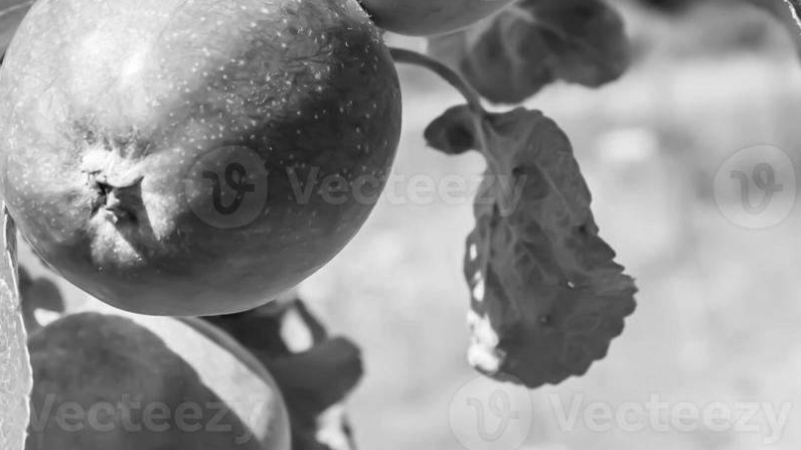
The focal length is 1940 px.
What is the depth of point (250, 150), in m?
0.30
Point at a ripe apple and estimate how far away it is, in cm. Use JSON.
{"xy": [193, 119], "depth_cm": 29.9}
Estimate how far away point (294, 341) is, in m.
0.42
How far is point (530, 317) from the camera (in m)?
0.35
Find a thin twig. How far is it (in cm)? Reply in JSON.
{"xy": [444, 75], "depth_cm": 36.8}
